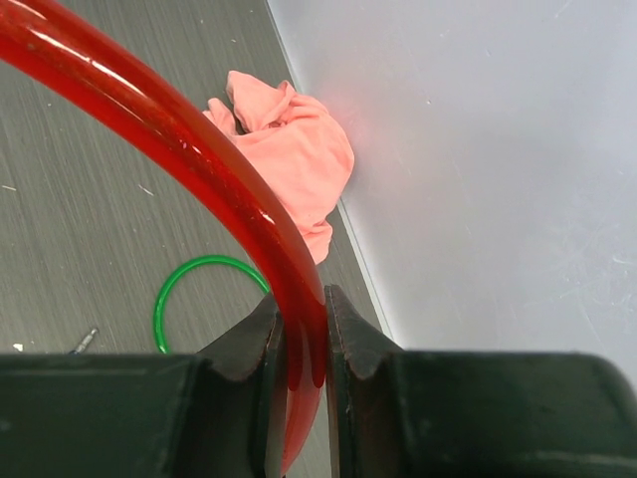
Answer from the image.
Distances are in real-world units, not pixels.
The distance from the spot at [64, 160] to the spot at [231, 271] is 26.4 cm.
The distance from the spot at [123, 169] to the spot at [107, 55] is 52.3 cm.
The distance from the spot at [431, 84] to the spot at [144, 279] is 48.8 cm.
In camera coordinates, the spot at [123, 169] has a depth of 54.0 cm.
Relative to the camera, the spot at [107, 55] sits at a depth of 7.3 cm.
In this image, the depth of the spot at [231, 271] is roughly 58.7 cm.
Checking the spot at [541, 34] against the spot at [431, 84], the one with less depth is the spot at [541, 34].
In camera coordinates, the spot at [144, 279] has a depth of 51.8 cm.
